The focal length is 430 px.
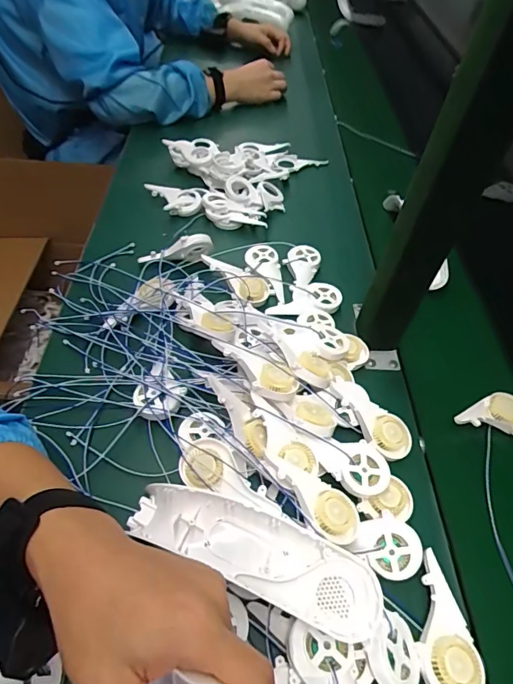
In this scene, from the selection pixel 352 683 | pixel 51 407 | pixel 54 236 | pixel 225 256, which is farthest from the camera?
pixel 54 236

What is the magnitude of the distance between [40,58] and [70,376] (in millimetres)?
653

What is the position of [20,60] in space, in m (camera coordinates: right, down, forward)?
(-0.441, -0.526, 0.807)

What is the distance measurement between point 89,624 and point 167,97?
80.6cm

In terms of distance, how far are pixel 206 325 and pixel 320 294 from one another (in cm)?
16.5

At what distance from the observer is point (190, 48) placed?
1.02 m

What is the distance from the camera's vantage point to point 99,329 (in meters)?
0.46

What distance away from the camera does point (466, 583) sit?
1.723ft

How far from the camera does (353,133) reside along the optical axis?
0.91 meters

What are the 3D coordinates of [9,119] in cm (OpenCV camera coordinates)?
(-56.1, -50.4, 97.9)

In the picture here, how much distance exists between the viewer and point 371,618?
28.7 centimetres

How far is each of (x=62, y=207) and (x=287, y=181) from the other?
1.412ft

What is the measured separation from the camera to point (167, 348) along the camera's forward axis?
442 mm

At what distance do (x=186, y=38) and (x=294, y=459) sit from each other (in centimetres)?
110.2

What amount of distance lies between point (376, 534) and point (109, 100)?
755 millimetres

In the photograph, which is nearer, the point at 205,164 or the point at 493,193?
the point at 205,164

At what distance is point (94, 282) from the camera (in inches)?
19.76

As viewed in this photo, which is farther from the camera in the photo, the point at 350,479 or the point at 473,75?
the point at 350,479

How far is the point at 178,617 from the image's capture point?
0.659 ft

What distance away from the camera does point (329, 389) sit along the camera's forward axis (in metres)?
0.42

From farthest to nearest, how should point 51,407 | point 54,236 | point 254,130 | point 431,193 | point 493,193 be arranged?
1. point 54,236
2. point 254,130
3. point 493,193
4. point 51,407
5. point 431,193

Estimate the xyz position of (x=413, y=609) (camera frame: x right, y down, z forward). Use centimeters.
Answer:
(11.9, 20.3, 32.8)

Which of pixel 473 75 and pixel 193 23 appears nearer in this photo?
pixel 473 75
